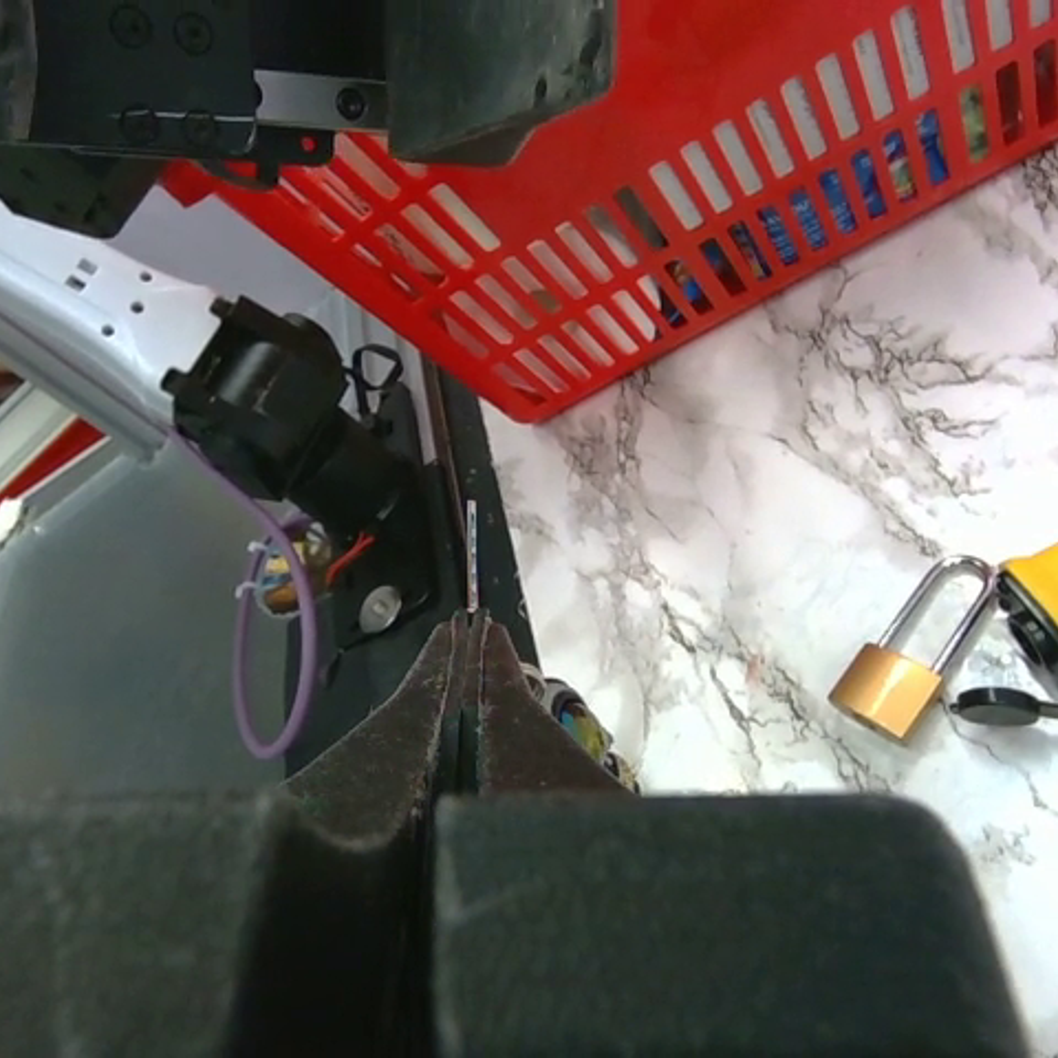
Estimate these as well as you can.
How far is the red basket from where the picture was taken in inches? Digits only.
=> 14
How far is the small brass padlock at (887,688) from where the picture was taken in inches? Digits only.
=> 12
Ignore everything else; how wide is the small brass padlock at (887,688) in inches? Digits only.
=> 1
